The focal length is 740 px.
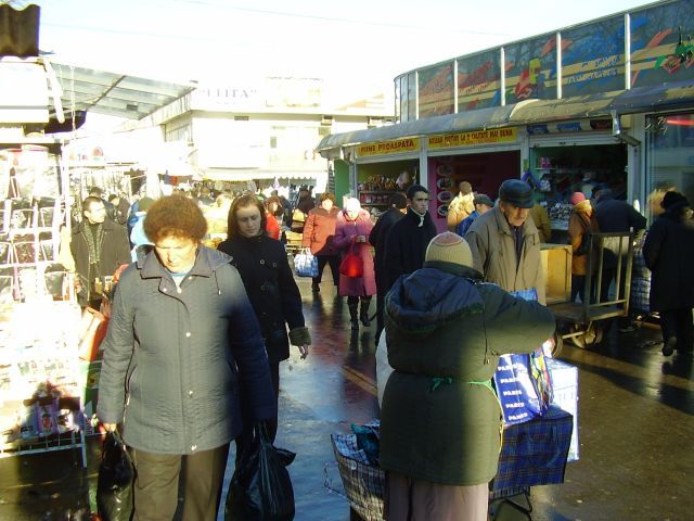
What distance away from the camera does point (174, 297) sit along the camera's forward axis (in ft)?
11.3

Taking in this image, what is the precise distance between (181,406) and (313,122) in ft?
164

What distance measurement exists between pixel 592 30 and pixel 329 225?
221 inches

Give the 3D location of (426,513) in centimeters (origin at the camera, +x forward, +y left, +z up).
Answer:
(319, -34, -109)

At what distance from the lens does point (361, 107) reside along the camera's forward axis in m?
52.4

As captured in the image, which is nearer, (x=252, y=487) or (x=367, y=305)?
(x=252, y=487)

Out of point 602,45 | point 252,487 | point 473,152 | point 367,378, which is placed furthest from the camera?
point 473,152

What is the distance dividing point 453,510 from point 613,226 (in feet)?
24.5

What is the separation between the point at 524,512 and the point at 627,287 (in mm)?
5380

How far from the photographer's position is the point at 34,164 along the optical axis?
19.6 feet

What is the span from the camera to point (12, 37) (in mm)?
5438

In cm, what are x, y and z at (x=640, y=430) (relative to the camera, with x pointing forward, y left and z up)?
(604, -239, -138)

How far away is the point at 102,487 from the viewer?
381 centimetres

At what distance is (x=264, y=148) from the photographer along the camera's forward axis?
2008 inches

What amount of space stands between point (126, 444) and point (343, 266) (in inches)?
272

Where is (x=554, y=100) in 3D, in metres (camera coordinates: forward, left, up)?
(12.61, -3.52, 2.71)

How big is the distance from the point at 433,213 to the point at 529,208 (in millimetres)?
12736

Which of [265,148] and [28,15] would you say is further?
[265,148]

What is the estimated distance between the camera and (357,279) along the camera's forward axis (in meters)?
10.2

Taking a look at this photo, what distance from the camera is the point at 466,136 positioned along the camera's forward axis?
1506cm

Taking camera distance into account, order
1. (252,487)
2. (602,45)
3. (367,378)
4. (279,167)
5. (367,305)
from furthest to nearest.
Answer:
1. (279,167)
2. (602,45)
3. (367,305)
4. (367,378)
5. (252,487)

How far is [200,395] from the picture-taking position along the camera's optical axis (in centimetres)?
345

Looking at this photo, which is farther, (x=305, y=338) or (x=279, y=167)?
(x=279, y=167)
